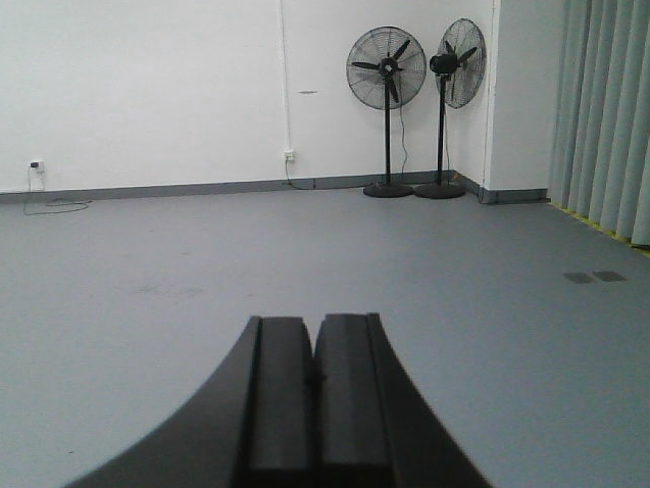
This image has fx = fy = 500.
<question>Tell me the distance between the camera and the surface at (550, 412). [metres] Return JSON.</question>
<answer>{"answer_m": 1.51}</answer>
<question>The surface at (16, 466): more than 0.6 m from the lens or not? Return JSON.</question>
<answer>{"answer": true}</answer>
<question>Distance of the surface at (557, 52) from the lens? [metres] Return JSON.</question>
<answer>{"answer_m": 3.23}</answer>
